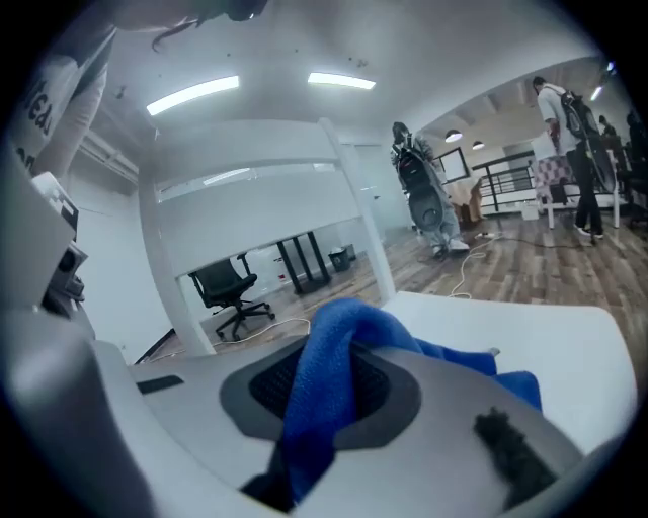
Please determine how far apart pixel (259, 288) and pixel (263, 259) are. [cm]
A string stretched from pixel (259, 288) to pixel (263, 259) would measure 49.0 cm.

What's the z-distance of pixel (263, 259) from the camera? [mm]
Pixel (263, 259) lies at roughly 2402 mm from the camera.

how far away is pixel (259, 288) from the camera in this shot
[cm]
From the lens, pixel (259, 288) is about 237.6 cm away.

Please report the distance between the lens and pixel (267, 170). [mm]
Measured from the camera, pixel (267, 170) is 2256 mm away.

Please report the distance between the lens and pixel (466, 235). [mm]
Pixel (466, 235) lies at roughly 1635 mm from the camera.

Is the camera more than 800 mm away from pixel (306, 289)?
Yes.

